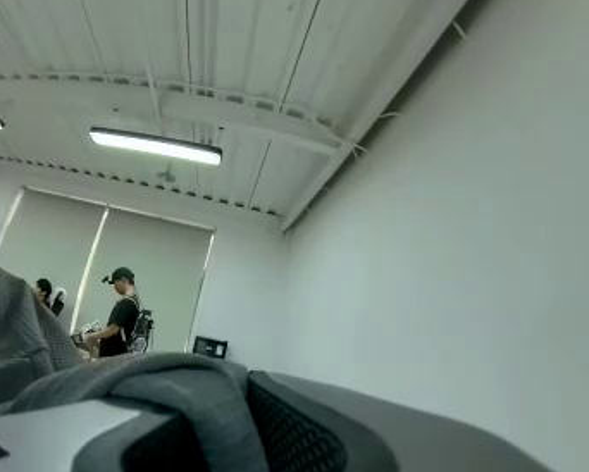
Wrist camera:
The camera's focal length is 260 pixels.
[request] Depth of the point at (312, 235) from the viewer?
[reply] 112.5 in
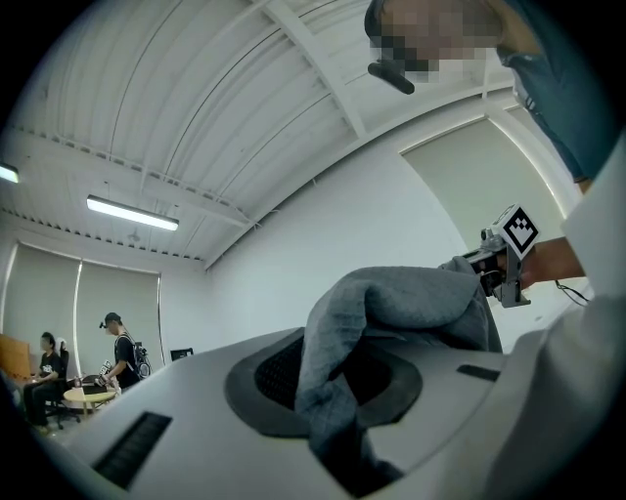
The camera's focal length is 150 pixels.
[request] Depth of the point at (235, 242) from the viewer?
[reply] 99.4 in
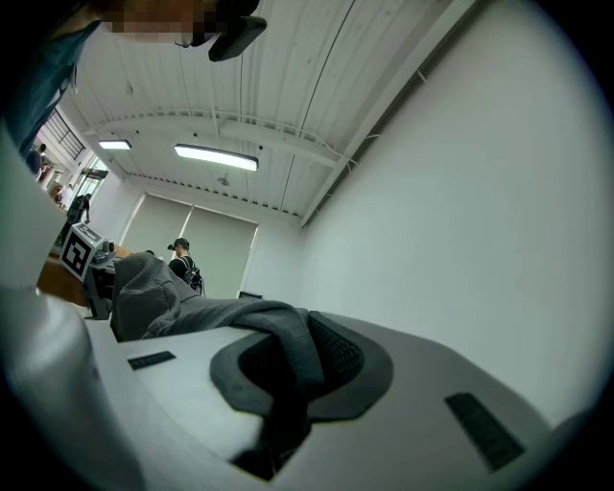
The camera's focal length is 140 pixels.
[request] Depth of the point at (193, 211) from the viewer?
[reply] 113.2 in
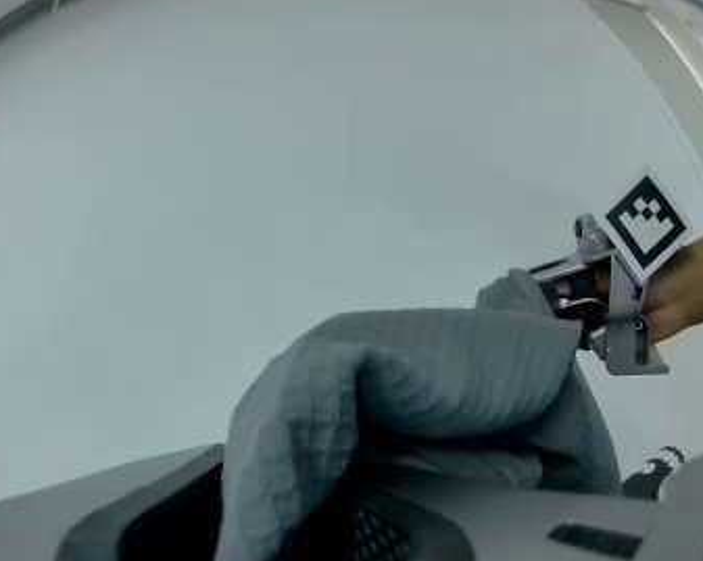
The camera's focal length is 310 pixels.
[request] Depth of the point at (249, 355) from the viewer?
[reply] 22.2 in
